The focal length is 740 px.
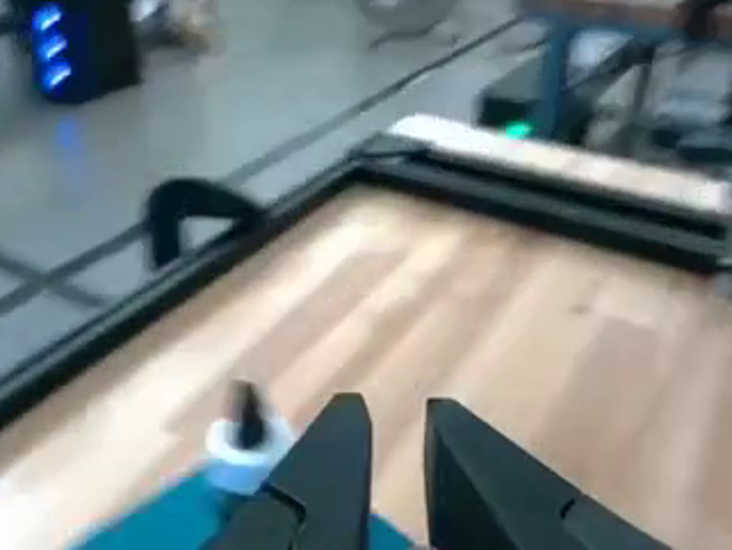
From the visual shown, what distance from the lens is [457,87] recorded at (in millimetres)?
3766

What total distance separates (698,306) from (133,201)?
2316mm

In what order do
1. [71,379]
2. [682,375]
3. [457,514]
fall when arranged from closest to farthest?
[457,514]
[71,379]
[682,375]

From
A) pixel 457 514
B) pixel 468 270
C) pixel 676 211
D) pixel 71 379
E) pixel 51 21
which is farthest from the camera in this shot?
pixel 51 21

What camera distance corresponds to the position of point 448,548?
0.277ft

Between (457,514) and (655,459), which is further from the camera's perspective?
(655,459)

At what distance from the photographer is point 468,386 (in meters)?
0.429

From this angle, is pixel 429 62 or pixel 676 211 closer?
pixel 676 211

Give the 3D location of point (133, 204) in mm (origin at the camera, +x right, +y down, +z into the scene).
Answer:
(-810, -244, 2565)

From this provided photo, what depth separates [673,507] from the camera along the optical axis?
35.6 centimetres

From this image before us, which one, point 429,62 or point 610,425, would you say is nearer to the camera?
point 610,425

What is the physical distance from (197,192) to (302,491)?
486 millimetres

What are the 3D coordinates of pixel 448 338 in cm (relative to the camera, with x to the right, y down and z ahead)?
(5.2, 4.1, 47.0)

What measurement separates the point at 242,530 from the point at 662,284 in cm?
52.5

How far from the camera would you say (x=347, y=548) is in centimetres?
6.2

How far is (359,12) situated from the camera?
500.3cm

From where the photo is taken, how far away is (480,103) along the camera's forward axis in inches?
80.55

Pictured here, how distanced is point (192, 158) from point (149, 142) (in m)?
0.254

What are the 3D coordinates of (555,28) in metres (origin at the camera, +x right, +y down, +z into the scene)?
(0.383, -0.499, 1.532)

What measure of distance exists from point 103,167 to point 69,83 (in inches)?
29.56

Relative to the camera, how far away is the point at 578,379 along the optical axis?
438 mm

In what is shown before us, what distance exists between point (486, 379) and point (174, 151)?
2.721 m

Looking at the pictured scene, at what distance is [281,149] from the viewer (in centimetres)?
303.8
